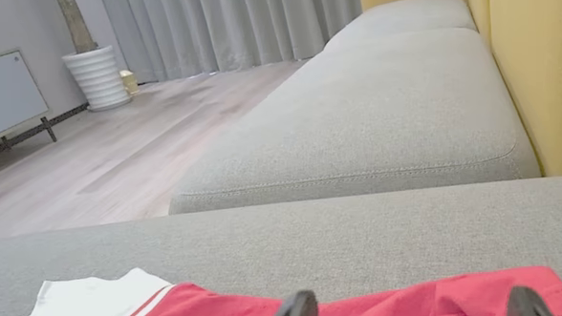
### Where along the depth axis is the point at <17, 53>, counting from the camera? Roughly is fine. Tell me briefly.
10 ft or so.

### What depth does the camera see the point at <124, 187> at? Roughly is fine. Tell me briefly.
That's 7 ft.

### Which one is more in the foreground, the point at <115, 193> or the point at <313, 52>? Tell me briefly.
The point at <115, 193>, it seems.

